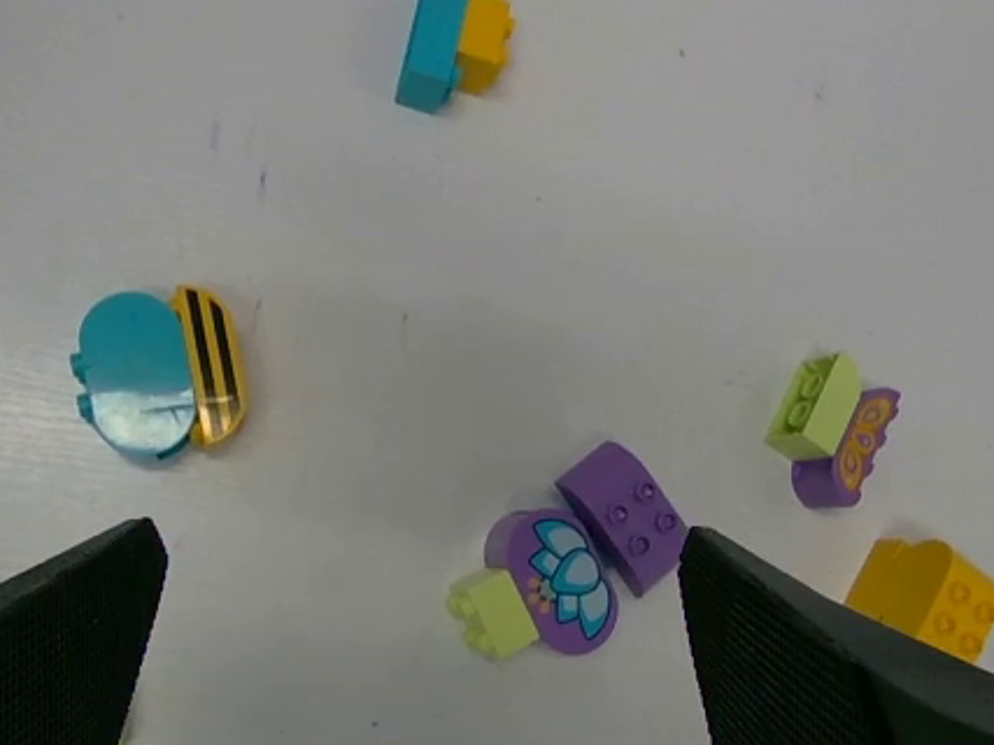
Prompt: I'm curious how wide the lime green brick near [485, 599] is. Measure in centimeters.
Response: 2.7 centimeters

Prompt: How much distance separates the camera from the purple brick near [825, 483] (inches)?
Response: 16.7 inches

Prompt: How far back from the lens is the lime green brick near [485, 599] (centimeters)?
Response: 37.1 centimeters

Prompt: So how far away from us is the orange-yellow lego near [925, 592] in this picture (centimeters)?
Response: 40.3 centimeters

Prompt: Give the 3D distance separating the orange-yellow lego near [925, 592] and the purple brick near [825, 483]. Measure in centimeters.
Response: 6.4 centimeters

